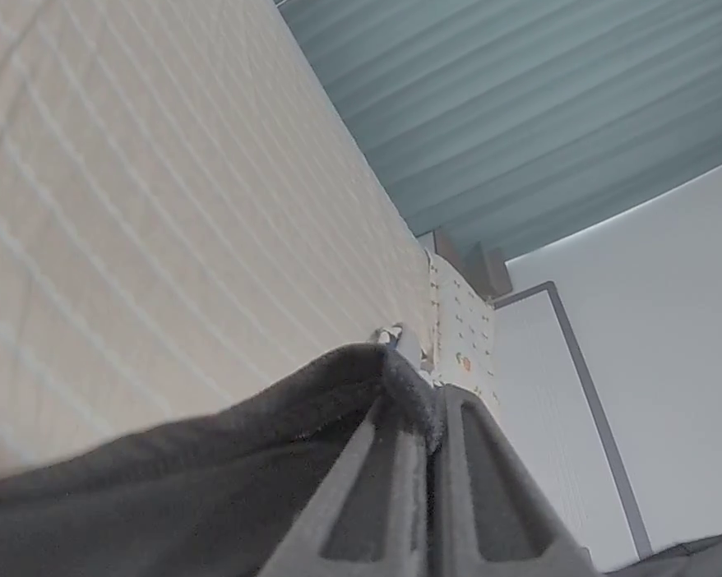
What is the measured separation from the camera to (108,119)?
57.4cm

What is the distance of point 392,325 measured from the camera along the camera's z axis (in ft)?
4.18

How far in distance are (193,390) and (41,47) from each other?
524 millimetres

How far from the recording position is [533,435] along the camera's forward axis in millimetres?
1455

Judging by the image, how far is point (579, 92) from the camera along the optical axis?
161.0cm

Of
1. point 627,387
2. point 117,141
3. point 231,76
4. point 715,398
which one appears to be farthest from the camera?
point 627,387

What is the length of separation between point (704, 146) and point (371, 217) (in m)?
1.78

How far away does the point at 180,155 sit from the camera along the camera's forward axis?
2.310ft

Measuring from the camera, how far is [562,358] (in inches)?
62.94

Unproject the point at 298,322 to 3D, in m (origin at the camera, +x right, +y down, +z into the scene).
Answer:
(-0.125, 0.070, 0.880)

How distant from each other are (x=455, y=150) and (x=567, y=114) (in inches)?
22.13

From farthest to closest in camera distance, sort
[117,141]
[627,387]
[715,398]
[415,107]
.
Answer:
1. [415,107]
2. [627,387]
3. [715,398]
4. [117,141]

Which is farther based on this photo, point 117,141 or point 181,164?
point 181,164

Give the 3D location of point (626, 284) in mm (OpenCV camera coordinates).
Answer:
(1141, 32, 1658)

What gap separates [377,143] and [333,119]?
0.49 metres

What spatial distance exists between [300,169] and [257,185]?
22.2cm

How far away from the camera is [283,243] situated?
3.031ft

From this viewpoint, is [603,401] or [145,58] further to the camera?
[603,401]

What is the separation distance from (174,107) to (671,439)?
1.61 metres

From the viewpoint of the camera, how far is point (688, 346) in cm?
130.0

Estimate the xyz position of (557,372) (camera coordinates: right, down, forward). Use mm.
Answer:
(743, 353, 1568)

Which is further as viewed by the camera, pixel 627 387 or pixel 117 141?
pixel 627 387

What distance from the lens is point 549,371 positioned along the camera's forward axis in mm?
1593
